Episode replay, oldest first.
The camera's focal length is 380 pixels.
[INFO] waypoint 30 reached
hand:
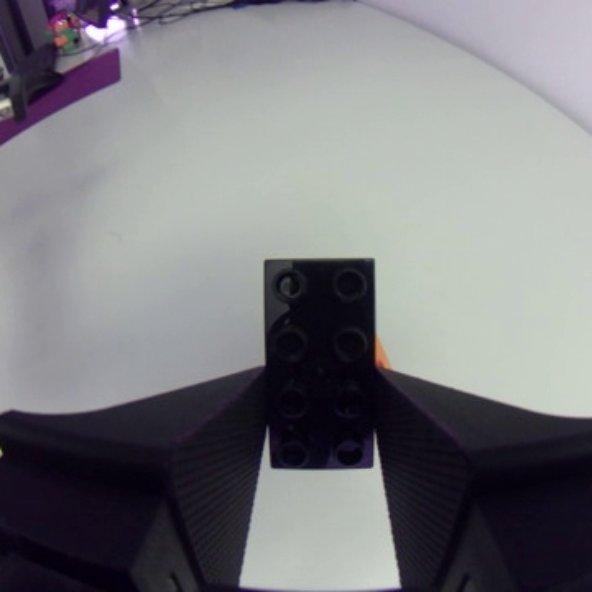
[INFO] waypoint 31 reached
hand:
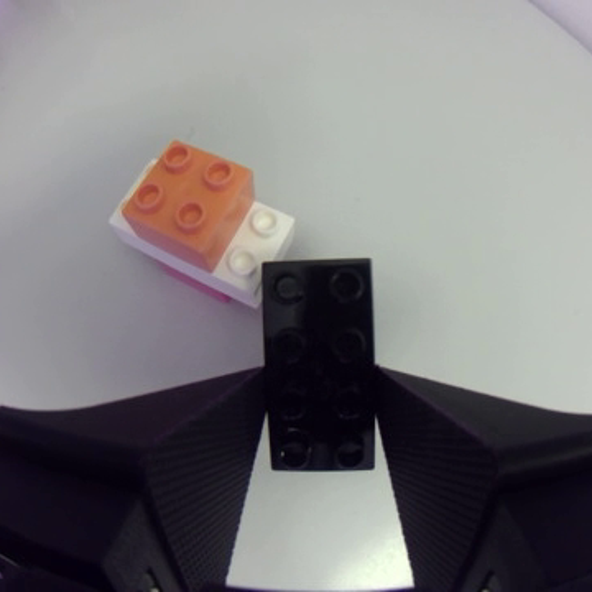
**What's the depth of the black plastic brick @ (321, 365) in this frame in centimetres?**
About 9.7 cm.

